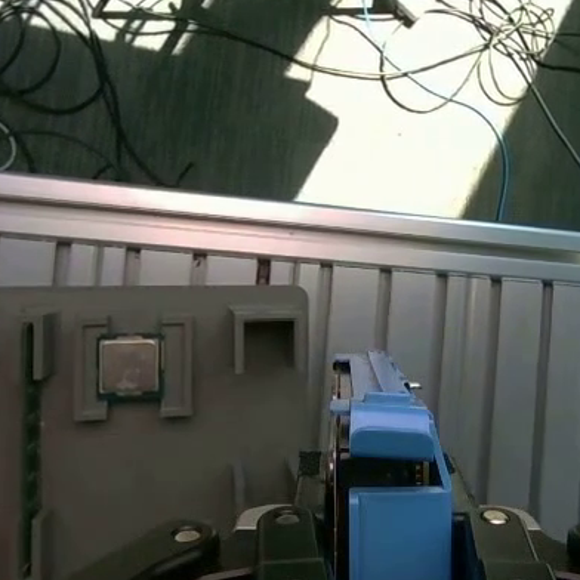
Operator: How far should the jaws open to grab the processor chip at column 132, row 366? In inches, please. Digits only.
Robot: 1.3
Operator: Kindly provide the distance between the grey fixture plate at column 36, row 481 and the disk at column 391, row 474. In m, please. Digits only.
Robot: 0.281
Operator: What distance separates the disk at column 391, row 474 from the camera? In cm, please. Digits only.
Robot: 12.5
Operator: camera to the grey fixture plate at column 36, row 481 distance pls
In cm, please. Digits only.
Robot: 32.3
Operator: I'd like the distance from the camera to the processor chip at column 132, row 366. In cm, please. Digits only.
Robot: 33.2
